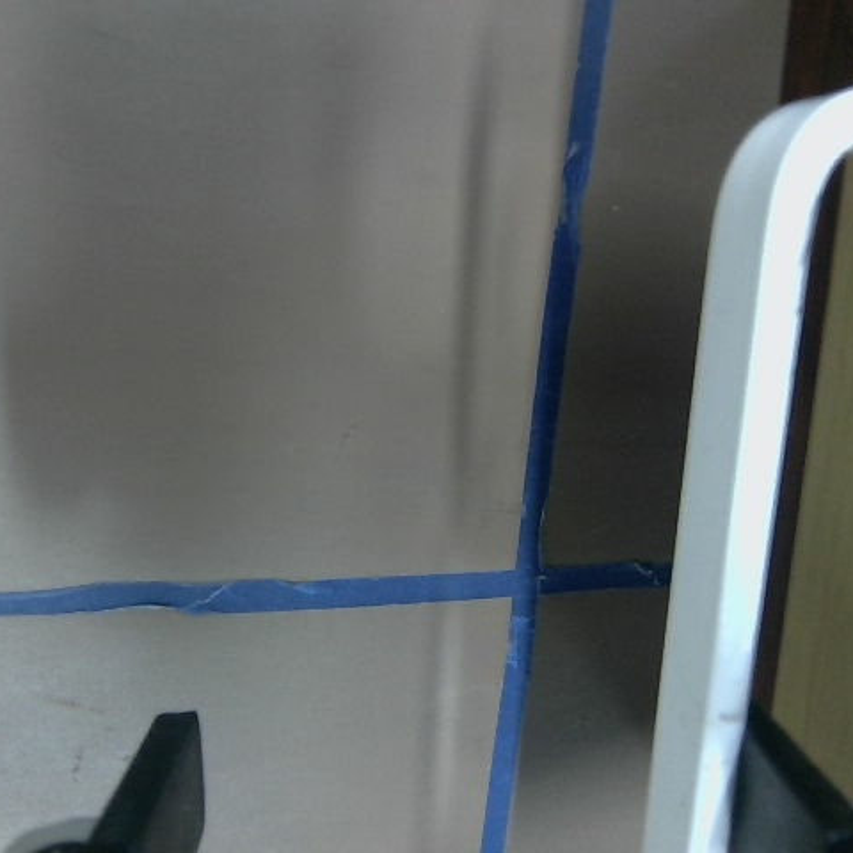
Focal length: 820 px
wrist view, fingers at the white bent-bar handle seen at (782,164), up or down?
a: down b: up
b: up
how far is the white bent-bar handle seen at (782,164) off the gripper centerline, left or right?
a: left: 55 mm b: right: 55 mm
b: right: 55 mm
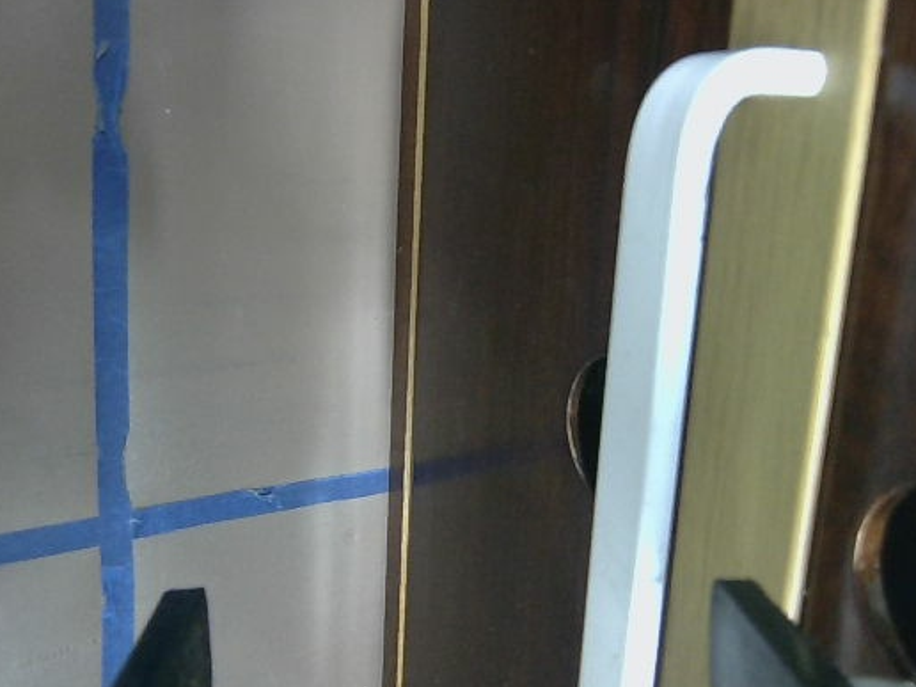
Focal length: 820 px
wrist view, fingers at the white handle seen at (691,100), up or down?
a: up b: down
a: up
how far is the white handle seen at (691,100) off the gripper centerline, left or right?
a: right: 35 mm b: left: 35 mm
a: right: 35 mm
